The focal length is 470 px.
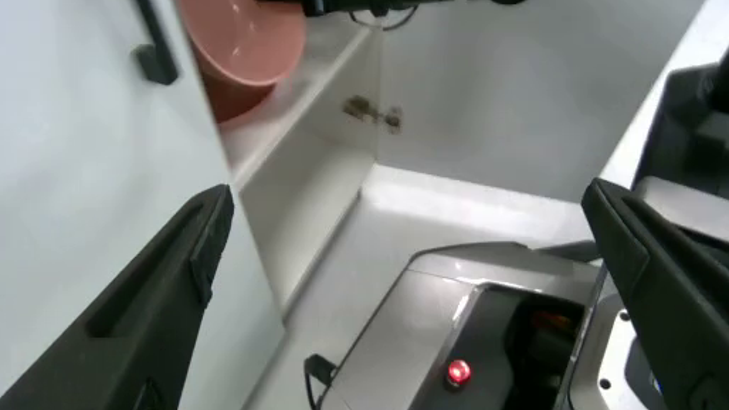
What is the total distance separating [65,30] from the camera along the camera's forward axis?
0.792 feet

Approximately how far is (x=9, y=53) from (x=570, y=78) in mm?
638

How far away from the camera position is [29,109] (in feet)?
0.772

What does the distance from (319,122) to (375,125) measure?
0.353 ft

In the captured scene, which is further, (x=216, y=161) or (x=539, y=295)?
(x=539, y=295)

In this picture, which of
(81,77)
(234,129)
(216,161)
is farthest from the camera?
(234,129)

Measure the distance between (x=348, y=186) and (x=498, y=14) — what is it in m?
0.373

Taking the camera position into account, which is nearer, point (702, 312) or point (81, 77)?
point (702, 312)

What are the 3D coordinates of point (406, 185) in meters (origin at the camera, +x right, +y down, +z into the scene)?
(0.089, -0.040, 0.981)

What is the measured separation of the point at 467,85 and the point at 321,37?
0.231 metres

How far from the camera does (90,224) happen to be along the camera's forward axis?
0.289 metres

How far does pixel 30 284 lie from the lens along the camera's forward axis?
262 millimetres

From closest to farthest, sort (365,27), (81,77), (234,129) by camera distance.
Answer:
(81,77)
(234,129)
(365,27)

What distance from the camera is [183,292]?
97 mm

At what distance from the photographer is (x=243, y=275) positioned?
1.642 ft

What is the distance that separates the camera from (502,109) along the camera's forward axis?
717 mm

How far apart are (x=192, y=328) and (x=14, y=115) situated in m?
0.198

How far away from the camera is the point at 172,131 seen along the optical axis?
1.096 ft

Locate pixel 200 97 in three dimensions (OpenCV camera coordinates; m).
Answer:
(-0.123, -0.081, 0.354)

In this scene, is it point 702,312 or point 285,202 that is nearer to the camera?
point 702,312

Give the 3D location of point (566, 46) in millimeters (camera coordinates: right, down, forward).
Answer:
(271, -212, 617)

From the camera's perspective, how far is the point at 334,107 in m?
0.810

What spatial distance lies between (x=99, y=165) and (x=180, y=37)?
102mm
